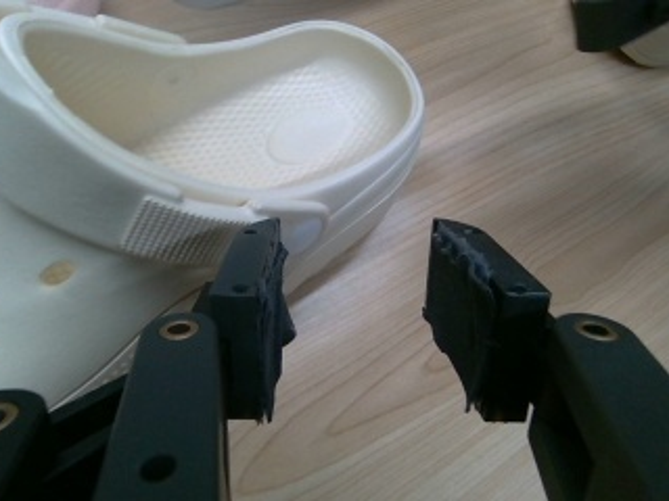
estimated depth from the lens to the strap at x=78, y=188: 100 millimeters
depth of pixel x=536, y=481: 187 millimeters
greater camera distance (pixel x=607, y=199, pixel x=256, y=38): Pixel x=607, y=199
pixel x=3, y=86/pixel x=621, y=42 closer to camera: Pixel x=3, y=86
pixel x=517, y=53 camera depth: 292 millimeters
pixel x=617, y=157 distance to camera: 272 millimeters
